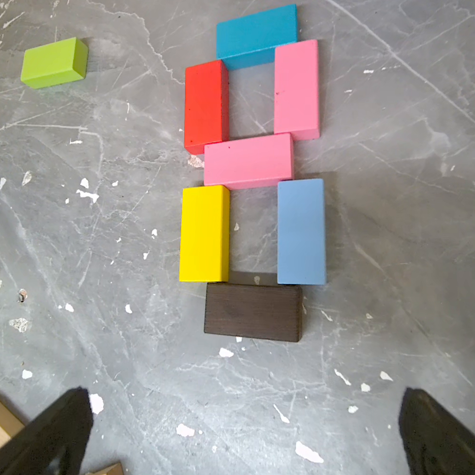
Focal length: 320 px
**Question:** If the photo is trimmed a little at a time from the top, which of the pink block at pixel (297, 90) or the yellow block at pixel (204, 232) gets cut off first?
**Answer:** the pink block

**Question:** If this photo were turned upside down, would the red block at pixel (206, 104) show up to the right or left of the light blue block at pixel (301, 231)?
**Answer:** right

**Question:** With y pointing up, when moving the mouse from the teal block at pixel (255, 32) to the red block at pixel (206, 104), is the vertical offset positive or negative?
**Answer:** negative

